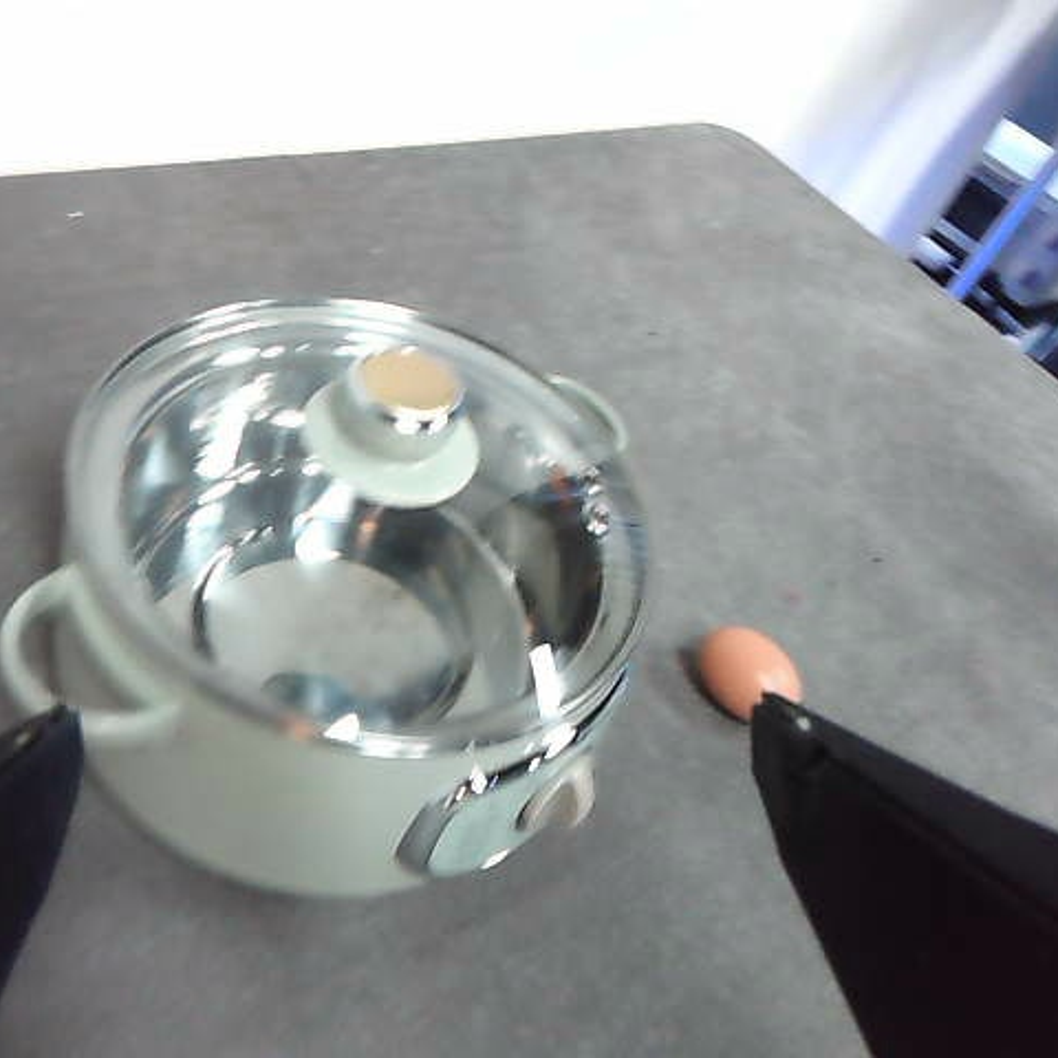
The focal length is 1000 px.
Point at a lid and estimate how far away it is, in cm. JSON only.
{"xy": [320, 585], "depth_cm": 51.1}
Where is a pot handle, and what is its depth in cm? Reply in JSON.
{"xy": [45, 596], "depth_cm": 35.6}
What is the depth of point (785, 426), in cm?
74.3
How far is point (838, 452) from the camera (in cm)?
73.6
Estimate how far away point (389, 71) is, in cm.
82.3
